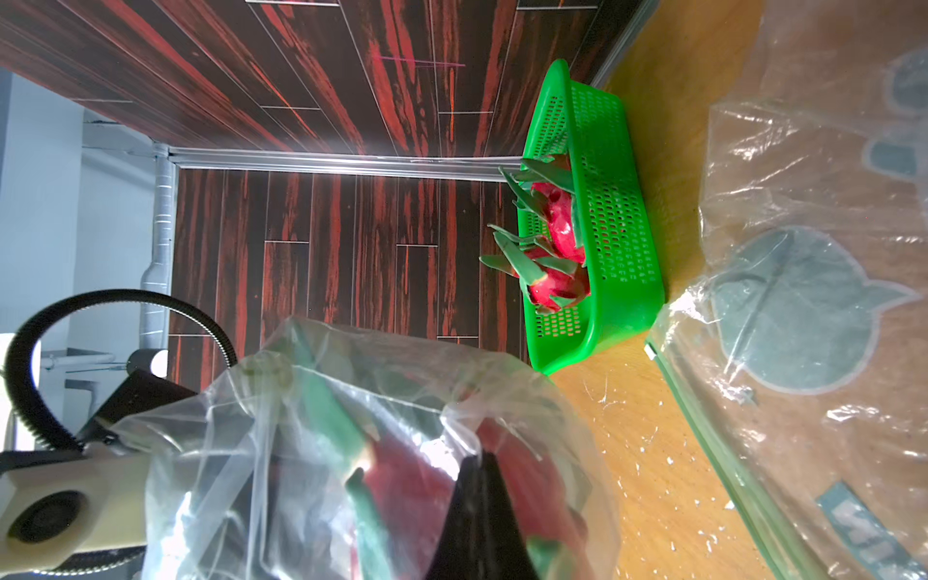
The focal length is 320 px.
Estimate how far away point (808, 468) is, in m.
0.206
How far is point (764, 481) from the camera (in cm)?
23.3
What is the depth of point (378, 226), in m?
0.868
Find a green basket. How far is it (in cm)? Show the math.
Location: (578, 122)
Endpoints: (593, 88), (594, 352)
Size in pixels = √((594 - 593)² + (352 - 88)²) = 264 px
Real size ≈ 30.3 cm
Distance from the camera = focal length × real size / size in pixels = 320 × 30.3 / 264 = 36.7 cm
